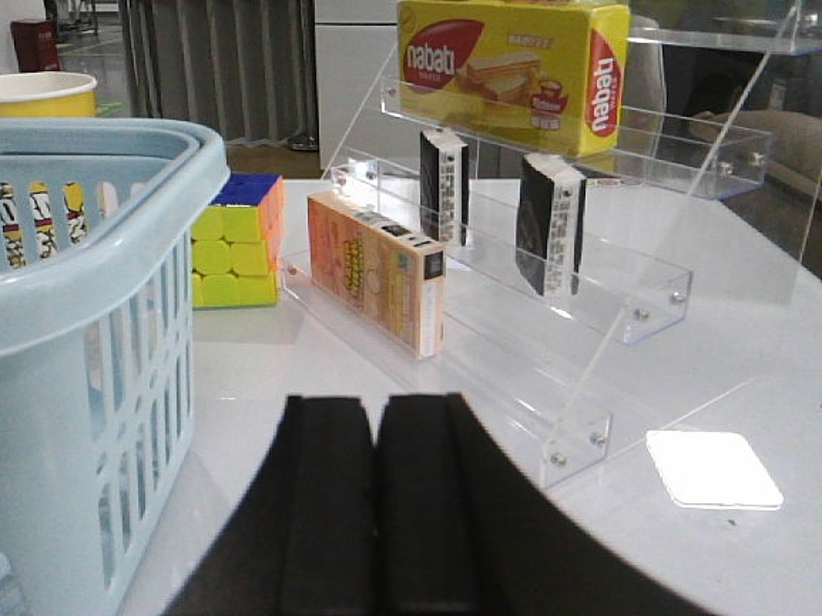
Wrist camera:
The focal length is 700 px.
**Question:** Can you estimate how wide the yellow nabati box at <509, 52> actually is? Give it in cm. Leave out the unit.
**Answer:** 9.1

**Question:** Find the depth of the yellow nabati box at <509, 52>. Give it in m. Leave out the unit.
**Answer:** 0.472

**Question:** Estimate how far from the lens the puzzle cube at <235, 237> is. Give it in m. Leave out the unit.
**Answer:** 0.551

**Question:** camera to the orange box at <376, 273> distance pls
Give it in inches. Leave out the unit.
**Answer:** 20.2

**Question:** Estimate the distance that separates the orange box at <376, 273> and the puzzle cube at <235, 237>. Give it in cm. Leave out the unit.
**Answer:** 12.0

